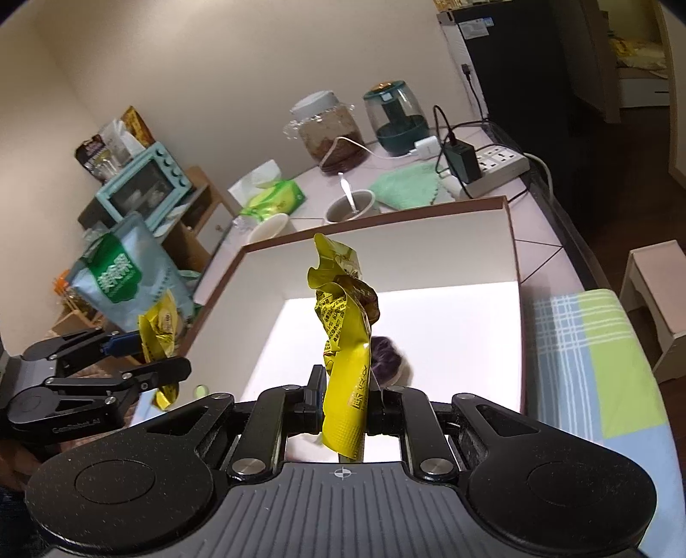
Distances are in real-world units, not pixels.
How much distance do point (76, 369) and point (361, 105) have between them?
1179mm

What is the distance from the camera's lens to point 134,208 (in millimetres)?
1065

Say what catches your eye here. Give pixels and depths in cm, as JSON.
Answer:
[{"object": "tall green-labelled bag", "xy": [124, 275], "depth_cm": 40.7}, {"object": "power strip", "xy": [493, 165], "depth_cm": 44.5}]

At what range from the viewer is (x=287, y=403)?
0.089 m

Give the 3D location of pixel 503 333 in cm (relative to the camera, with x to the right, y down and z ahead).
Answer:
(16.4, 3.7, 29.5)

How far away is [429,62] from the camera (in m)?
0.873

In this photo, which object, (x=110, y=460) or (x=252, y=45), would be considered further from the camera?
(x=252, y=45)

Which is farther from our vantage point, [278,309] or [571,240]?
[278,309]

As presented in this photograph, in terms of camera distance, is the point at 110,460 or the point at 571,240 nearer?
the point at 110,460

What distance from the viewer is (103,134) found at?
1.027 meters

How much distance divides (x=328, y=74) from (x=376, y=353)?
1.088 meters

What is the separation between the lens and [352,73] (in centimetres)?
95.0

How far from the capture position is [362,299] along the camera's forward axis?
0.109 m

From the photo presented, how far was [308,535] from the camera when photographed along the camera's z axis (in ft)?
0.130

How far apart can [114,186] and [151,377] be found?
117.2 centimetres

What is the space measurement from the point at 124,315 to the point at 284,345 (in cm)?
28.1

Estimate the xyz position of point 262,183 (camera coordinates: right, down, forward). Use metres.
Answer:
(-0.187, -0.265, 0.702)

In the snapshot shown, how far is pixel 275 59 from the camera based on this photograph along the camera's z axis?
93.0cm
